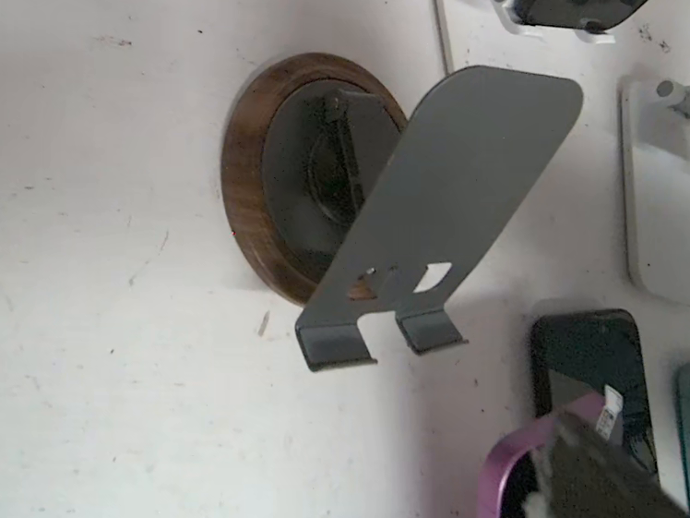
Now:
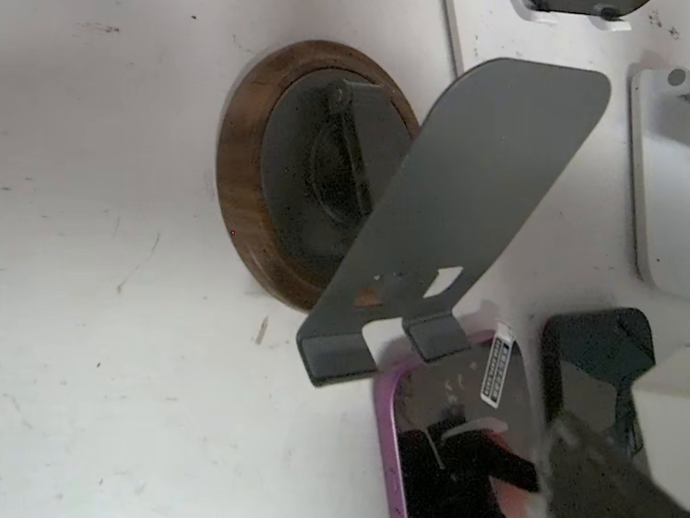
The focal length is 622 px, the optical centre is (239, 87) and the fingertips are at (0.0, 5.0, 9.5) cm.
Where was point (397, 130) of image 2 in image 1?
[390, 135]
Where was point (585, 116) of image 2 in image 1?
[561, 121]
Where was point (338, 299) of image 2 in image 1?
[331, 291]
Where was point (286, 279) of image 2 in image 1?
[286, 275]
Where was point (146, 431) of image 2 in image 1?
[155, 414]
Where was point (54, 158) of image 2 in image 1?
[72, 160]
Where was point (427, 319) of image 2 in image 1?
[419, 313]
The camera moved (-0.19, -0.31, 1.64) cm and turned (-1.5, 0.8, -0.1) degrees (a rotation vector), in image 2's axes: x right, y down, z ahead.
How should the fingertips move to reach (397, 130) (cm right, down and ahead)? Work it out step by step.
Match in image 1: (390, 135)
Lens distortion: small
With the camera's turn undone = (390, 135) rotated by (1.5, -0.8, 0.1) degrees = (381, 119)
Disparity in x = 381 - 397 = -16 px
Pixels from centre = 381 - 239 = 142 px
Depth = (focal length * move right - pixels from centre * move ahead) / disparity = (622 * (-0.19) - 142 * 1.64) / (-16) = (-118.18 - 232.88) / (-16) = -351.06 / (-16) = 21.9 cm
Right of the camera = (x - centre x) * depth / focal length = (397 - 239) * 21.9 / 622 = 5.6 cm
Down from the camera = (y - centre y) * depth / focal length = (130 - 87) * 21.9 / 622 = 1.5 cm
Offset = (right, down, depth) - fingertips = (5.6, 1.5, 21.9) - (0.0, 5.0, 9.5) = (5.6, -3.5, 12.4) cm
Would the fingertips close on that exact spot? no
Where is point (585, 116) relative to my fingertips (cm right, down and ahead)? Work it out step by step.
Match in image 1: (561, 121)
Lens distortion: small
With the camera's turn undone = (561, 121) rotated by (1.5, -0.8, 0.1) degrees = (550, 105)
Disparity in x = 550 - 585 = -35 px
Pixels from centre = 550 - 239 = 311 px
Depth = (focal length * move right - pixels from centre * move ahead) / disparity = (622 * (-0.19) - 311 * 1.64) / (-35) = (-118.18 - 510.04) / (-35) = -628.22 / (-35) = 17.9 cm
Right of the camera = (x - centre x) * depth / focal length = (585 - 239) * 17.9 / 622 = 10.0 cm
Down from the camera = (y - centre y) * depth / focal length = (116 - 87) * 17.9 / 622 = 0.8 cm
Offset = (right, down, depth) - fingertips = (10.0, 0.8, 17.9) - (0.0, 5.0, 9.5) = (10.0, -4.2, 8.4) cm
Would the fingertips close on that exact spot? no
